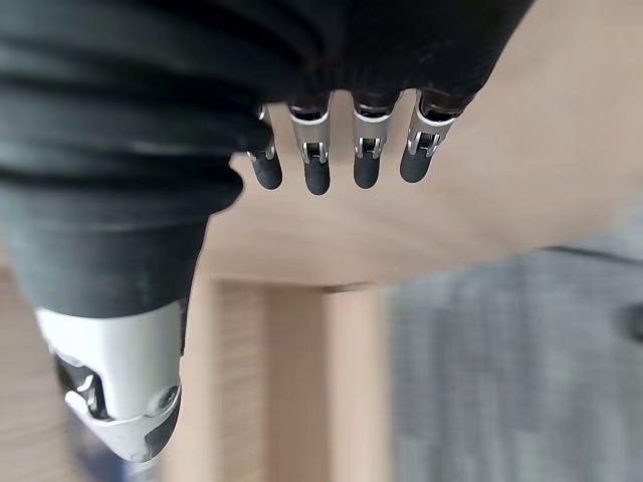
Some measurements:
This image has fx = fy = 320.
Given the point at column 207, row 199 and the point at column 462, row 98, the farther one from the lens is the point at column 462, row 98.
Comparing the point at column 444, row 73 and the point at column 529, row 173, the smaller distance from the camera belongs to the point at column 444, row 73.
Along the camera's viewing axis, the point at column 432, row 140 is 11.5 centimeters out.
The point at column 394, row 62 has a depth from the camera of 6.1 centimeters.
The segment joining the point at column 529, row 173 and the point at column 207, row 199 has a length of 19.4 centimeters.
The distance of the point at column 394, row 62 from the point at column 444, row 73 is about 1.0 centimeters.
